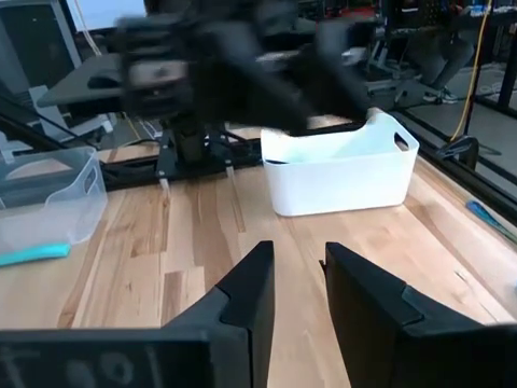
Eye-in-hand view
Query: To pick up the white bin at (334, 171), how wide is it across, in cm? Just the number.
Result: 18.2
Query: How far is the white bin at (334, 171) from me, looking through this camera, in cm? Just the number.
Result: 42.3
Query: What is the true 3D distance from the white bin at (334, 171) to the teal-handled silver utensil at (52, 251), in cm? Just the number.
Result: 35.8
